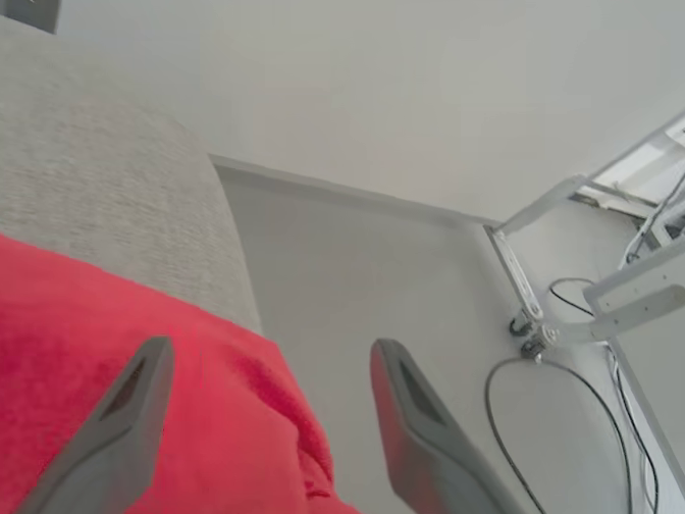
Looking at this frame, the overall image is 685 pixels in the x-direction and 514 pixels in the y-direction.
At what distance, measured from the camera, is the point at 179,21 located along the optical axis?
474mm

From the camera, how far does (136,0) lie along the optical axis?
436 millimetres

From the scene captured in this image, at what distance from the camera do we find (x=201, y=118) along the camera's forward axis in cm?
58.9

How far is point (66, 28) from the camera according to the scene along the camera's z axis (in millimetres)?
429
